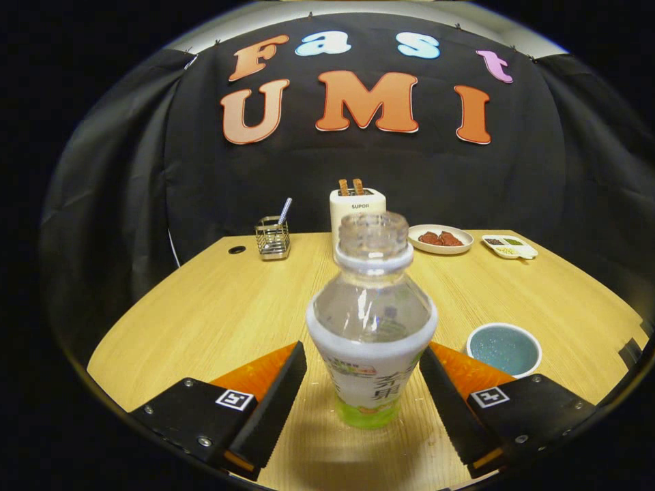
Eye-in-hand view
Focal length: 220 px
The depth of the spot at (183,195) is 28.8 inches.
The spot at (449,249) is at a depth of 17.6 inches.
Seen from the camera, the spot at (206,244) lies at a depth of 31.7 inches.
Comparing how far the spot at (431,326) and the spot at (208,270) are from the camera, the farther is the spot at (208,270).
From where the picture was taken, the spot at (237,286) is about 15.3 inches away.
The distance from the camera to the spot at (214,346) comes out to 9.5 inches.
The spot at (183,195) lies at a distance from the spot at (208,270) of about 19.6 inches.
